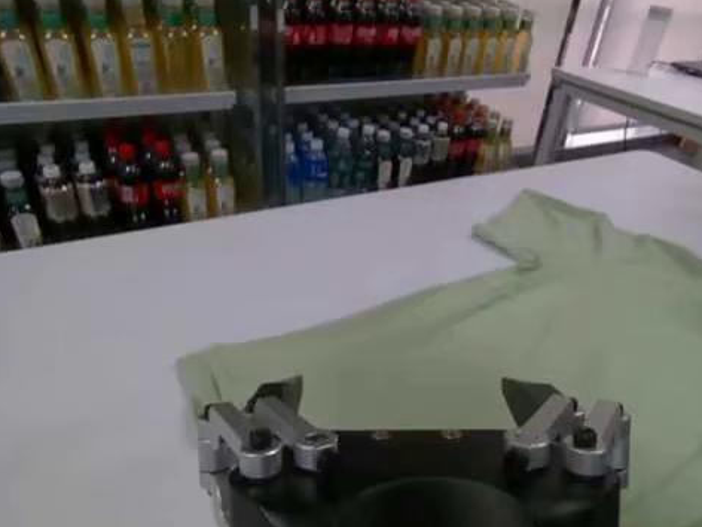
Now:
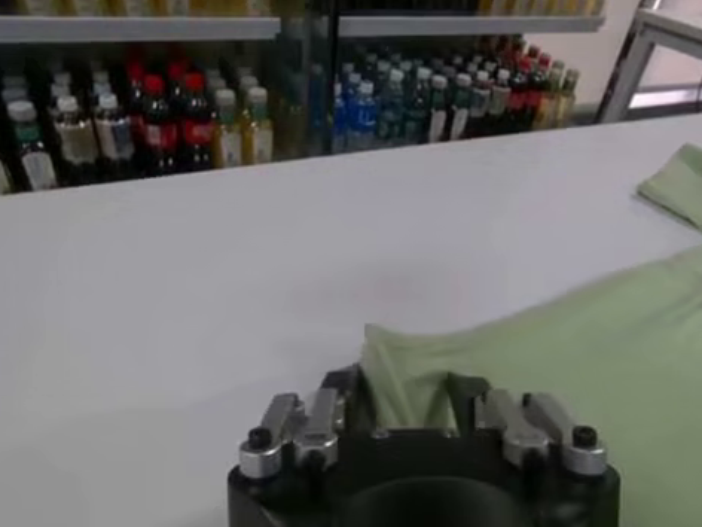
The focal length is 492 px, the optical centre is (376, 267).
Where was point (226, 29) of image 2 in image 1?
[189, 103]
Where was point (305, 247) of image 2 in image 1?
[212, 280]
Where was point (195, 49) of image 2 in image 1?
[165, 118]
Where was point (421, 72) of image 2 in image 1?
[366, 128]
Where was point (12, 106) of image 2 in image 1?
[3, 175]
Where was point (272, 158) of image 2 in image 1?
[235, 209]
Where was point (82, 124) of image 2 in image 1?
[64, 188]
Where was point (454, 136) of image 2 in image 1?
[401, 182]
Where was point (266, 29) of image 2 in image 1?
[224, 100]
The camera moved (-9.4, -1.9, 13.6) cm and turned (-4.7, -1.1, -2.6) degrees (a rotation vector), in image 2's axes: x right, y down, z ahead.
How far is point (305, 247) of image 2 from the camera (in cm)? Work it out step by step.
Match in image 1: (212, 280)
Lens distortion: small
Without the rotation = (212, 280) rotated by (4.7, 1.1, 2.6) degrees = (223, 232)
Shift in x = 223 - 305 = -82 px
Pixels from centre = 223 - 376 = -153 px
Depth = (focal length * move right - pixels from centre * move ahead) / shift = (492 * (-9.4) - (-153) * 13.6) / (-82) = (-4624.8 - (-2080.8)) / (-82) = -2544 / (-82) = 31.0 cm
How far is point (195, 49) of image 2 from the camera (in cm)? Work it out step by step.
Match in image 1: (165, 118)
Lens distortion: small
Without the rotation = (165, 118) rotated by (4.7, 1.1, 2.6) degrees = (178, 65)
Shift in x = 178 - 195 = -17 px
Pixels from centre = 178 - 376 = -198 px
Depth = (focal length * move right - pixels from centre * move ahead) / shift = (492 * (-9.4) - (-198) * 13.6) / (-17) = (-4624.8 - (-2692.8)) / (-17) = -1932 / (-17) = 113.6 cm
